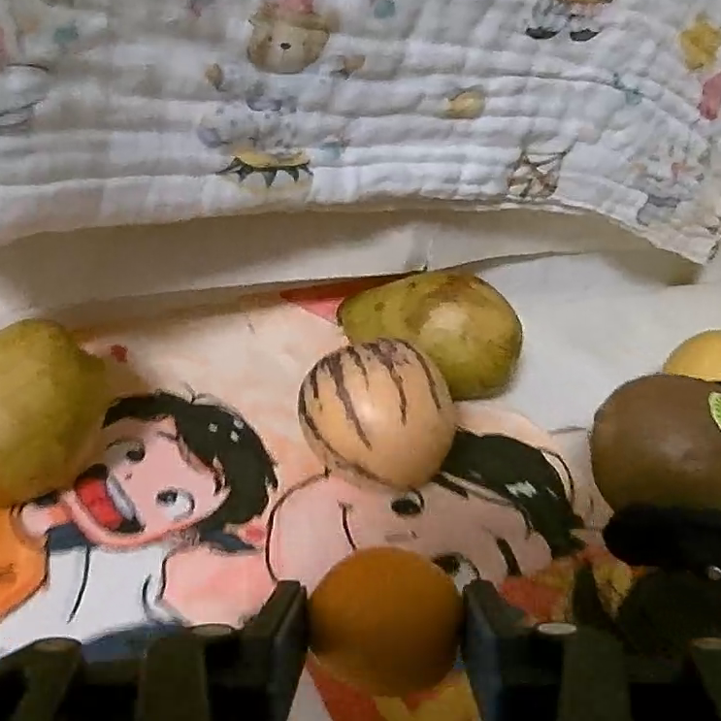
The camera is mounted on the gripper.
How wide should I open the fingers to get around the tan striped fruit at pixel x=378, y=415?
About 5.4 cm.
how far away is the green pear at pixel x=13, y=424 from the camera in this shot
About 19.7 cm.
